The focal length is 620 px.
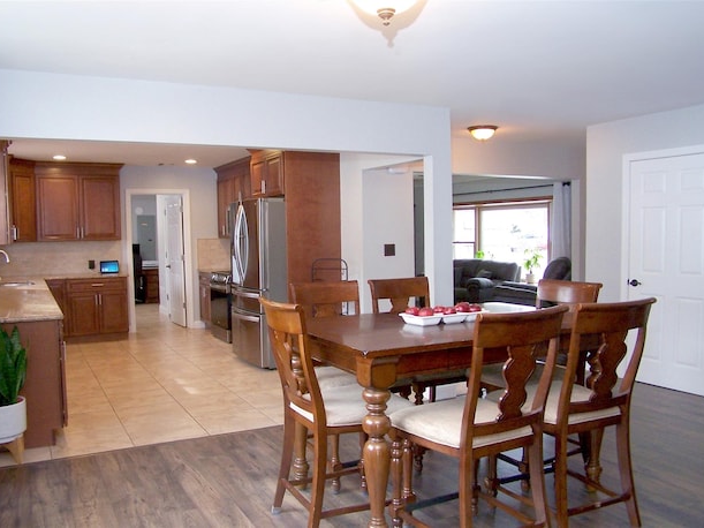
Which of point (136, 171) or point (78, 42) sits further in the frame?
point (136, 171)

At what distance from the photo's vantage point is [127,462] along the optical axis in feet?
11.8

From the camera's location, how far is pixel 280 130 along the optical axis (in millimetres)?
4173

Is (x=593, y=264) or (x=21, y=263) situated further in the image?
(x=21, y=263)

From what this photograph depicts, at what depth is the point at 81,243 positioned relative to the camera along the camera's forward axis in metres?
8.11

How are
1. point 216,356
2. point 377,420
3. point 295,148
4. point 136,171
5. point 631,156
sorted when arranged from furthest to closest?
point 136,171, point 216,356, point 631,156, point 295,148, point 377,420

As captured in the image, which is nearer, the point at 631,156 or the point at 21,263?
the point at 631,156

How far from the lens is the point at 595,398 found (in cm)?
263

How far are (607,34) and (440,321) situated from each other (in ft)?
5.30

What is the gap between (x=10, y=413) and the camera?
11.5ft

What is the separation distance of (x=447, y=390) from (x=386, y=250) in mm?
1843

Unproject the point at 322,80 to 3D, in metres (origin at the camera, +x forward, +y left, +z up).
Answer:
(3.83, 0.19, 1.14)

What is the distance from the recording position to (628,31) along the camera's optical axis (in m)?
2.97

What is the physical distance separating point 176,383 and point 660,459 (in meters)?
3.85

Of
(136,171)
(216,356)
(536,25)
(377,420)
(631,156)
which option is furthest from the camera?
(136,171)

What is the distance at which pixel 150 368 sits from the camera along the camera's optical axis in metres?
6.11

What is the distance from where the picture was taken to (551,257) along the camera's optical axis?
9.10m

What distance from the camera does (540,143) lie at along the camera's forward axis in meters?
6.85

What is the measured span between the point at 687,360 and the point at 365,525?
3.38 m

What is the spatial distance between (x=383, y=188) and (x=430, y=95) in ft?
6.37

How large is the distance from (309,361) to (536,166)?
5220mm

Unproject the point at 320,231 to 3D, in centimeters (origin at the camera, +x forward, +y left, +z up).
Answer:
(615, 31, 33)

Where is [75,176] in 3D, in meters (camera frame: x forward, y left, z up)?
(7.81, 3.47, 1.09)
